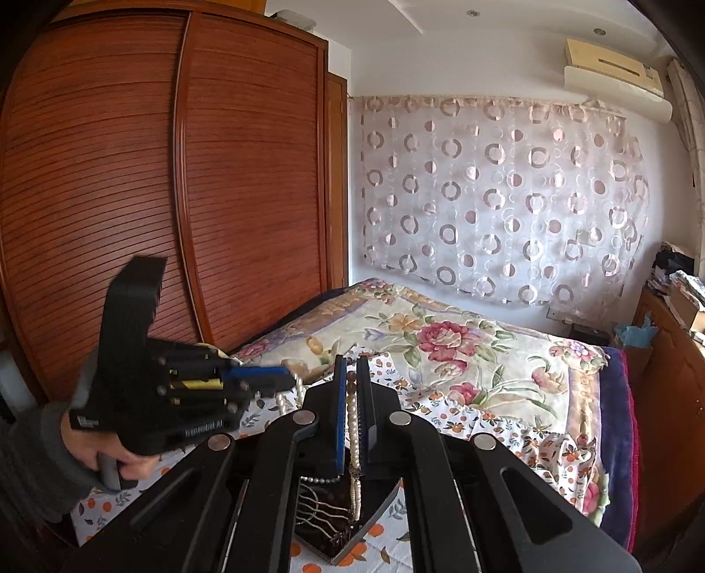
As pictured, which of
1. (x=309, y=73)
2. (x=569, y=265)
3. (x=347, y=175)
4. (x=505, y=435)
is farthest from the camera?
(x=347, y=175)

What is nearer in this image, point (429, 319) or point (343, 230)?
point (429, 319)

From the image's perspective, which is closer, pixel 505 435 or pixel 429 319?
pixel 505 435

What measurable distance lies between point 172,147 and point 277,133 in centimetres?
45.8

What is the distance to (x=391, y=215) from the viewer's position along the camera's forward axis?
2.11 metres

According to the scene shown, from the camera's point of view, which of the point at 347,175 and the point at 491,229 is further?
the point at 347,175

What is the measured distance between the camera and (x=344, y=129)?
77.54 inches

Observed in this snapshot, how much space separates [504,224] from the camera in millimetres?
1618

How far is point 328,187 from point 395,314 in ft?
2.31

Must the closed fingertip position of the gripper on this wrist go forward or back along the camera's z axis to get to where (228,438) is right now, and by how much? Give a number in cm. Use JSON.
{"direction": "back", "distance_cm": 5.9}

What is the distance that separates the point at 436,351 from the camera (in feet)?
3.32

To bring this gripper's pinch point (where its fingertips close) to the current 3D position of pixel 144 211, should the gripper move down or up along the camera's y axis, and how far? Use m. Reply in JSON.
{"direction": "up", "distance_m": 0.310}

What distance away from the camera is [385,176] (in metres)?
2.01

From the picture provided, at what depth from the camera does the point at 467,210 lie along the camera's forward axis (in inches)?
68.64

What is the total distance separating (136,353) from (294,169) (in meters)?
1.15

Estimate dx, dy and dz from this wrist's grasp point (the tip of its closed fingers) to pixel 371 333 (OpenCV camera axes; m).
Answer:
(0.082, 0.113, 0.992)

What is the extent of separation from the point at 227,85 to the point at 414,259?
179.6cm

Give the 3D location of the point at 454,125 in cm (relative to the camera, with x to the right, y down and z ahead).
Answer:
(73.7, -122.1, 154.5)

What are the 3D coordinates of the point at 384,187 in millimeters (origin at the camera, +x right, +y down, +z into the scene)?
(268, -888, 2052)

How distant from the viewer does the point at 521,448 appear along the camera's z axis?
54.7cm

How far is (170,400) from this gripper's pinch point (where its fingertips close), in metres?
0.12

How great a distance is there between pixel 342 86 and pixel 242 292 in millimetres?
1958

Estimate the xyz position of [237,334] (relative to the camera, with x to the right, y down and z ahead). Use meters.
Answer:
(-0.466, 0.153, 1.043)

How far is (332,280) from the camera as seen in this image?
4.928ft

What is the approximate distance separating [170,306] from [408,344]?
919 mm

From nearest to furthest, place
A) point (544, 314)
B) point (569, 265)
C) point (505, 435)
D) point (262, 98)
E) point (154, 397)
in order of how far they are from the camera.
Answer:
point (154, 397), point (505, 435), point (262, 98), point (569, 265), point (544, 314)

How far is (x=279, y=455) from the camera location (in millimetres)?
63
